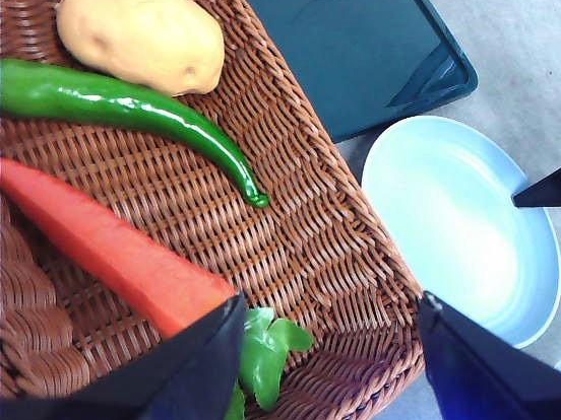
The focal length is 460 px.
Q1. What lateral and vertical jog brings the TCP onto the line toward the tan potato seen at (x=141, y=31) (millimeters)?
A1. left 103 and up 76

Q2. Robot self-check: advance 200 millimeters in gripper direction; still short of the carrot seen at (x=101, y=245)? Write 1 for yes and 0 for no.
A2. 0

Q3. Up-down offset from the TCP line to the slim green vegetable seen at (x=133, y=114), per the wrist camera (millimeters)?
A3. up 33

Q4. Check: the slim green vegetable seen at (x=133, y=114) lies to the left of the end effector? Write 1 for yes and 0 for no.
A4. 1

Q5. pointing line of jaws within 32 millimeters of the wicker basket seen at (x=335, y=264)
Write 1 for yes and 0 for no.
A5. 0

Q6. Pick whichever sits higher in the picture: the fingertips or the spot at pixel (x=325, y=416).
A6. the fingertips

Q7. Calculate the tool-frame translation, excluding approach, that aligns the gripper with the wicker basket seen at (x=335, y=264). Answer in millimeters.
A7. right 1 and down 58

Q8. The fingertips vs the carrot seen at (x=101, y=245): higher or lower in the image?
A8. lower

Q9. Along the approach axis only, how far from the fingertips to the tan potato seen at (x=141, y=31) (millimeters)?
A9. 160

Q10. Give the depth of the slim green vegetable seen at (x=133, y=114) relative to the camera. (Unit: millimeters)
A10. 262

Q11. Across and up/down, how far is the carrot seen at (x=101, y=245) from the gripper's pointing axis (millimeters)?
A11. left 112 and down 21

